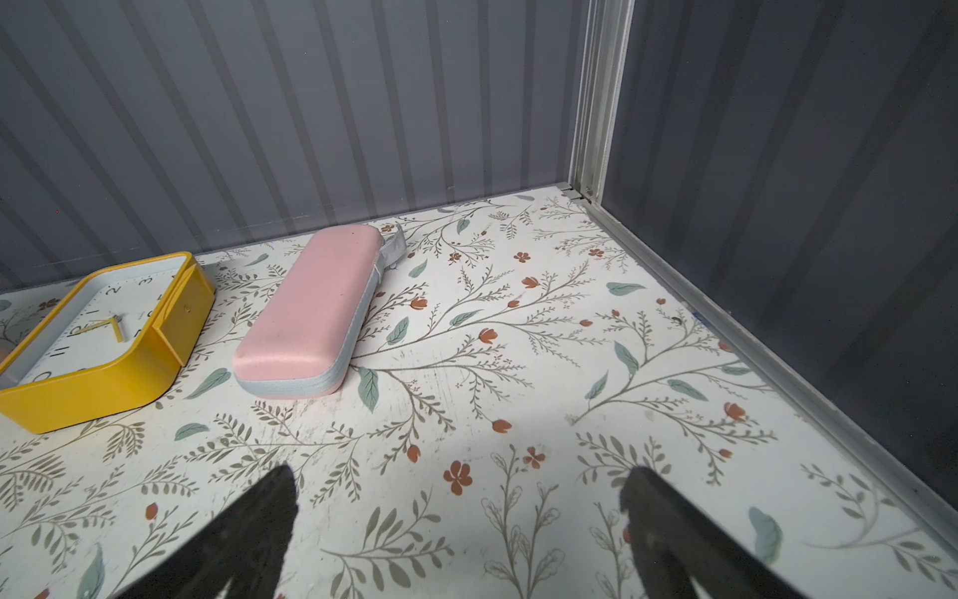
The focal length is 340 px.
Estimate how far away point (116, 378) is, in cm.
23.3
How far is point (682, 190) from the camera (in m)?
0.346
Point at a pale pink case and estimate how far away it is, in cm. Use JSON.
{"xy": [294, 352], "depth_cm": 22.4}
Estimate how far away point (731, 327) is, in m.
0.312
